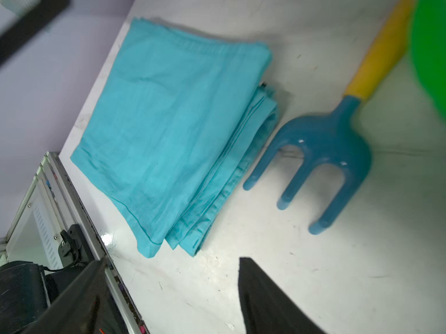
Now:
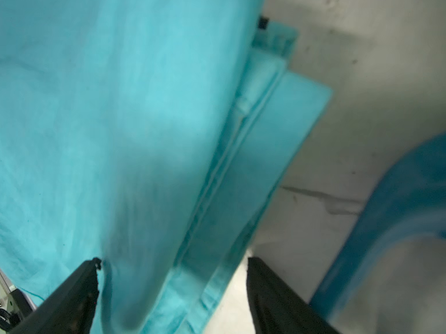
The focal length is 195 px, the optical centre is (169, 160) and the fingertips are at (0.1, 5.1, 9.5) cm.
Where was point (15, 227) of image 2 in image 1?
[114, 164]
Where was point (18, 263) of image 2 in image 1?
[111, 183]
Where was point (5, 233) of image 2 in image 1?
[106, 167]
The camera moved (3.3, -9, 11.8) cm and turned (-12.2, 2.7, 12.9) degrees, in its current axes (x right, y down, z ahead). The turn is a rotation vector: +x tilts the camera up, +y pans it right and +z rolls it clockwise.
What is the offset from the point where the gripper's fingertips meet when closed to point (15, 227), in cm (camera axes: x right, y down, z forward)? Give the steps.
Match in image 1: (114, 164)
Lens distortion: small
Without the rotation = (114, 164) rotated by (12.2, -2.7, -12.9) degrees = (101, 136)
Shift in y = 136 − 227 = -91 px
Pixels from centre = 136 − 160 = -24 px
Depth = (focal length × move down − pixels from centre × move ahead) ÷ shift = (195 × (-9) − (-24) × 11.8) ÷ (-91) = (-1755 − (-283.2)) ÷ (-91) = -1471.8 ÷ (-91) = 16.2 cm
Right of the camera ≈ -12.8 cm
Down from the camera ≈ 5.2 cm
From the fingertips = (right, down, depth) − fingertips = (-12.8, 5.2, 16.2) − (0.1, 5.1, 9.5) = (-12.9, 0.1, 6.7) cm
Is that point where the fingertips would close? no
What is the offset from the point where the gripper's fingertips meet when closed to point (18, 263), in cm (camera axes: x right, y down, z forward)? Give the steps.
Match in image 1: (111, 183)
Lens distortion: small
Without the rotation = (111, 183) rotated by (12.2, -2.7, -12.9) degrees = (104, 155)
Shift in y = 155 − 263 = -108 px
Pixels from centre = 155 − 160 = -5 px
Depth = (focal length × move down − pixels from centre × move ahead) ÷ shift = (195 × (-9) − (-5) × 11.8) ÷ (-108) = (-1755 − (-59)) ÷ (-108) = -1696 ÷ (-108) = 15.7 cm
Right of the camera ≈ -12.3 cm
Down from the camera ≈ 7.7 cm
From the fingertips = (right, down, depth) − fingertips = (-12.3, 7.7, 15.7) − (0.1, 5.1, 9.5) = (-12.4, 2.6, 6.2) cm
Is that point where the fingertips would close? no
